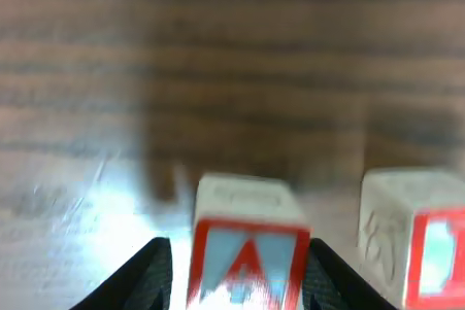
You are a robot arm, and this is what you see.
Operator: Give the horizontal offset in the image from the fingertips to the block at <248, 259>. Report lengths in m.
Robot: right 0.005
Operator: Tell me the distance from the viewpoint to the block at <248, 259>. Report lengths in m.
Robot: 0.084
